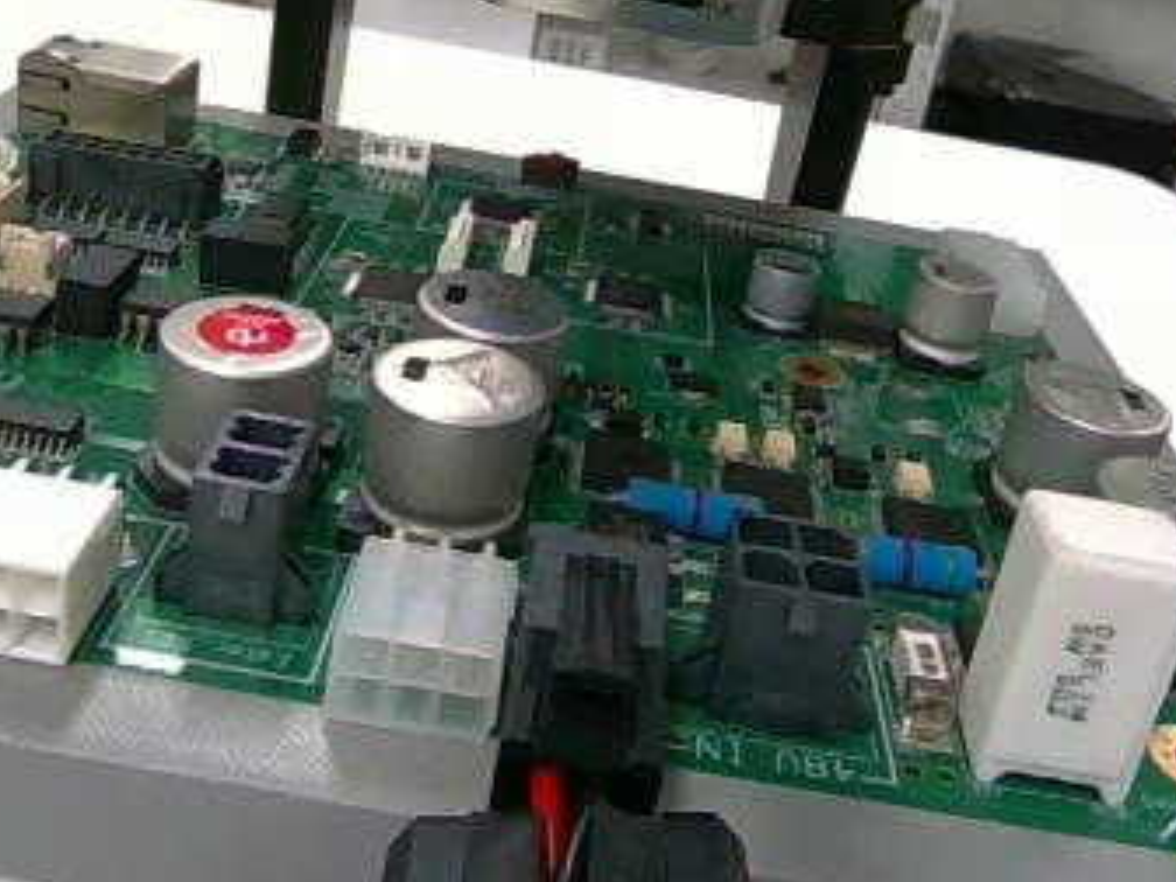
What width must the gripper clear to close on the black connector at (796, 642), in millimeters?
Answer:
~14 millimeters
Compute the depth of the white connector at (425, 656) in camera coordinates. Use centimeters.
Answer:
~11.3 centimeters
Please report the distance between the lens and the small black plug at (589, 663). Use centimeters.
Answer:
~11.4 centimeters
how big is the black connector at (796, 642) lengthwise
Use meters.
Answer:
~0.019 meters
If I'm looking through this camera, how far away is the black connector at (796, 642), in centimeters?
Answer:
~11.9 centimeters
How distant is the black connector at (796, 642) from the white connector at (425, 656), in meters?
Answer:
~0.032 meters
